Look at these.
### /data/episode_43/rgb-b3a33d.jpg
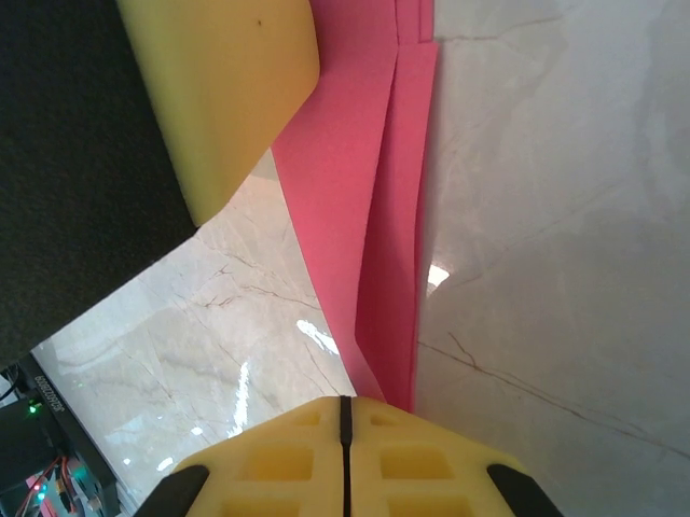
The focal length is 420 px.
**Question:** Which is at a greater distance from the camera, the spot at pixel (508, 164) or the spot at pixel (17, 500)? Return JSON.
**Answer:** {"result": "spot at pixel (17, 500)"}

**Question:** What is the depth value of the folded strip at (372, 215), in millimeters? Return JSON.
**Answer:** {"result_mm": 79}

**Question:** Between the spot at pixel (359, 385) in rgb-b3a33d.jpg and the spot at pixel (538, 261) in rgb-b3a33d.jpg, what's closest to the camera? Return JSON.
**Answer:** {"result": "spot at pixel (538, 261) in rgb-b3a33d.jpg"}

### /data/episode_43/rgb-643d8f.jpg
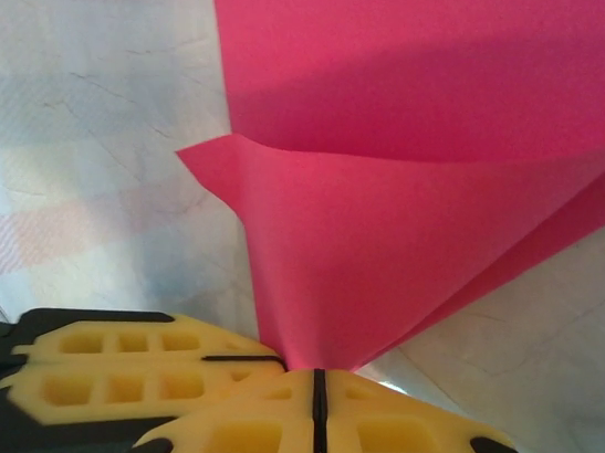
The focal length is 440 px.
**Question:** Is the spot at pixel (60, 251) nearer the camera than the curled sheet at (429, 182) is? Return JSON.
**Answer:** {"result": false}

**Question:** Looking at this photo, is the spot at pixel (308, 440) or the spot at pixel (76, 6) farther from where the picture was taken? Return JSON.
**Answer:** {"result": "spot at pixel (76, 6)"}

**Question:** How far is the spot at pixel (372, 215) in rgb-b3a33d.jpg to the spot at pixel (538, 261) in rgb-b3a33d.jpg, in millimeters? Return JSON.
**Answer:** {"result_mm": 30}

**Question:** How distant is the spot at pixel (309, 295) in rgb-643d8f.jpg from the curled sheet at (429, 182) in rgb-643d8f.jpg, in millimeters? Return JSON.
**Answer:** {"result_mm": 41}

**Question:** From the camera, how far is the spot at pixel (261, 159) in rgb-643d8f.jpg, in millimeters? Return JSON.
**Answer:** {"result_mm": 101}

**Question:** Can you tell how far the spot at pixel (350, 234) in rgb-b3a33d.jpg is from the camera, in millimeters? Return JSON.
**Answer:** {"result_mm": 83}

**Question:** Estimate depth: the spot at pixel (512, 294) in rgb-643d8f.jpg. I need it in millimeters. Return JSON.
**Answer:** {"result_mm": 72}

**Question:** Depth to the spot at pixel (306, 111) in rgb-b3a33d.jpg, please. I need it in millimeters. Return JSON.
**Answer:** {"result_mm": 81}

